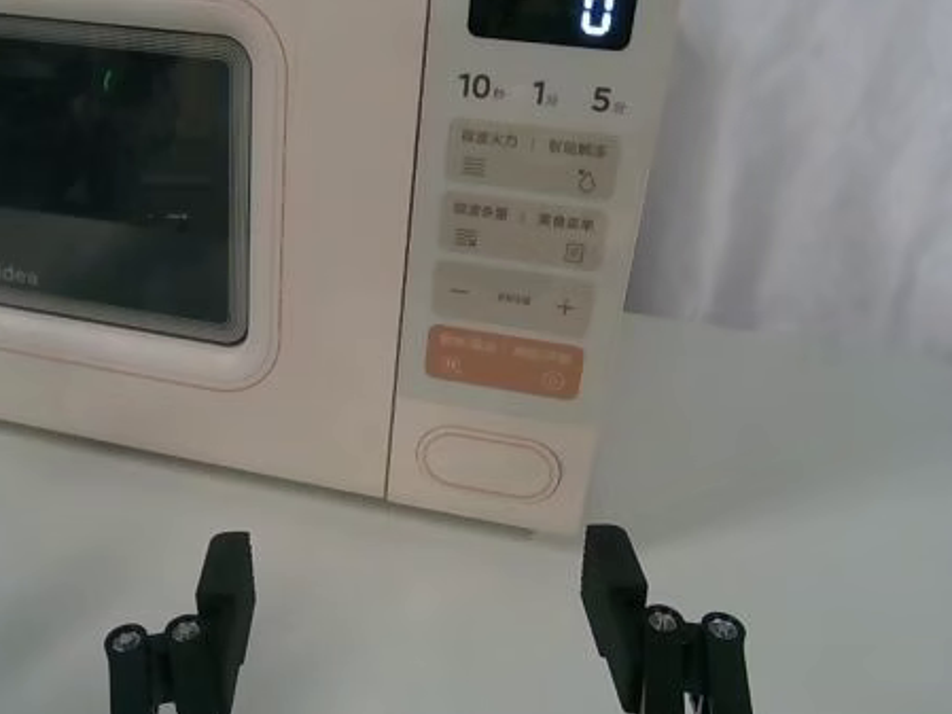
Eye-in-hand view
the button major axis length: 5.8 centimetres
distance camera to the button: 33.5 centimetres
